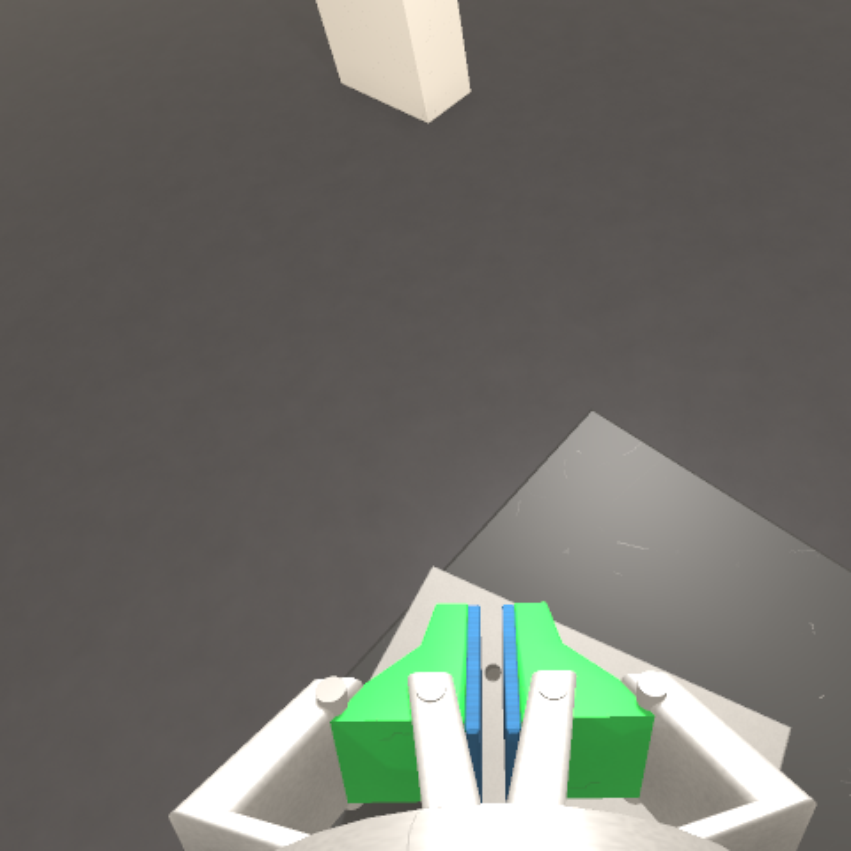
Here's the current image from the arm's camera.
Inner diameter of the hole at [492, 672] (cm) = 0.6
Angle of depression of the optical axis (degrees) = 55
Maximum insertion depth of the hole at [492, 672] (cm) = 0.6
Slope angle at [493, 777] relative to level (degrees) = 0
